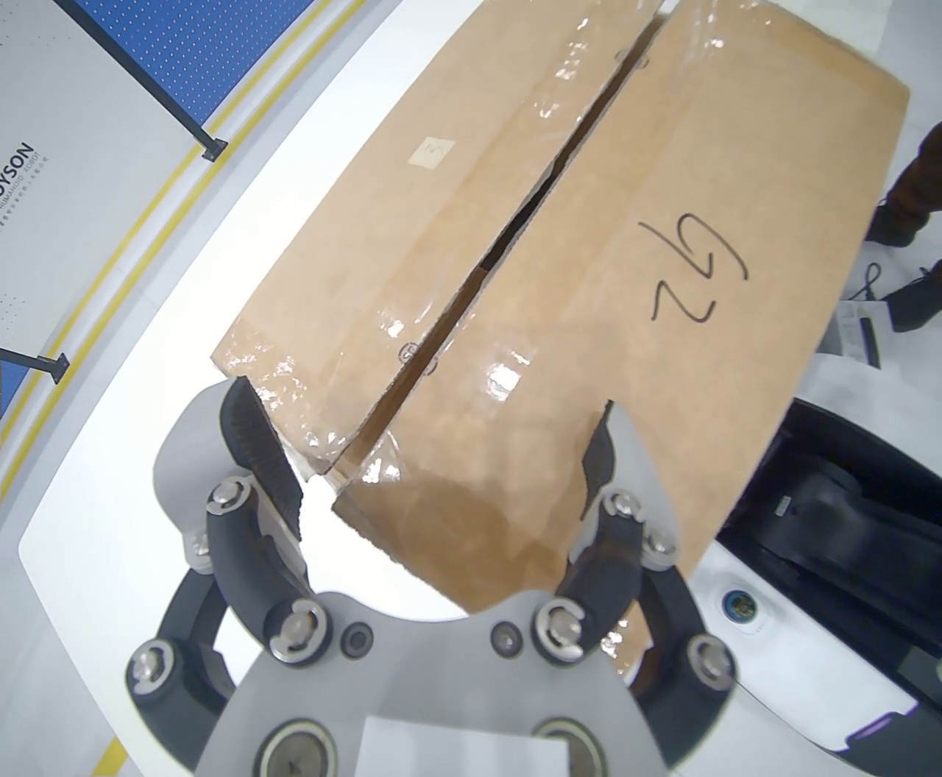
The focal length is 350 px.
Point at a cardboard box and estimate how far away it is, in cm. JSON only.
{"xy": [675, 279], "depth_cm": 12.9}
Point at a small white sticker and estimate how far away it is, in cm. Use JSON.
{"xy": [433, 149], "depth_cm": 16.6}
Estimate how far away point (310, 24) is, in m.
1.907
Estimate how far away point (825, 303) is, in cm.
12.0
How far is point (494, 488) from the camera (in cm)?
12.4
